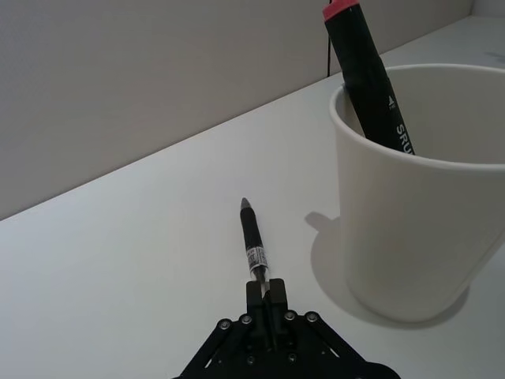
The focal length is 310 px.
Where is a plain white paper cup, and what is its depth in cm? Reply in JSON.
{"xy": [409, 237], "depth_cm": 12.2}
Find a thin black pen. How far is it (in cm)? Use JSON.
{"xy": [252, 240], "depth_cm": 22.4}
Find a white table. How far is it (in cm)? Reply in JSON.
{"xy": [117, 301], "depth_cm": 21.2}
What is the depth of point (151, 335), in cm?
19.3
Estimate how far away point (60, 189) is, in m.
0.308
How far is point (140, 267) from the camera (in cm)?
23.2
